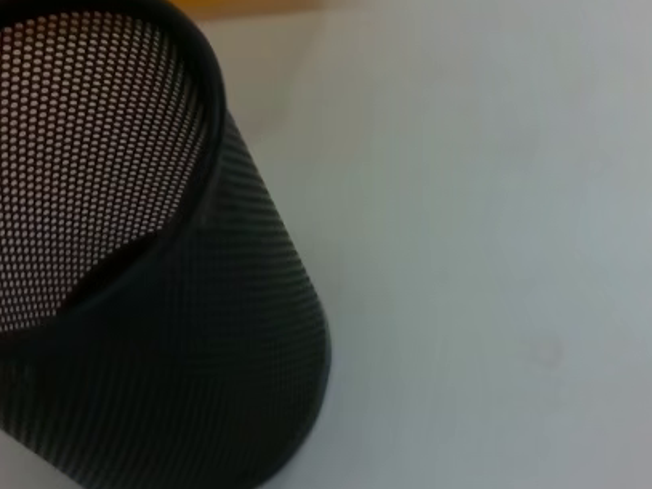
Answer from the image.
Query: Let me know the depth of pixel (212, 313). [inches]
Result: About 7 inches.
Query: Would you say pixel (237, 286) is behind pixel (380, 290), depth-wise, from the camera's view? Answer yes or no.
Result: No.
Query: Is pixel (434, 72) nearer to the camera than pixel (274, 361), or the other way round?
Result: Pixel (274, 361).
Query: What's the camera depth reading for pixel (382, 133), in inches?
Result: About 11 inches.
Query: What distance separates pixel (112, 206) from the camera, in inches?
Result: About 10 inches.
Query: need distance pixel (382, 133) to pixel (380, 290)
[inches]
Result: About 2 inches.
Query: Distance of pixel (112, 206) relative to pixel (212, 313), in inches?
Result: About 3 inches.
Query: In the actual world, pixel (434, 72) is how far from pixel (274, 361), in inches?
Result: About 5 inches.
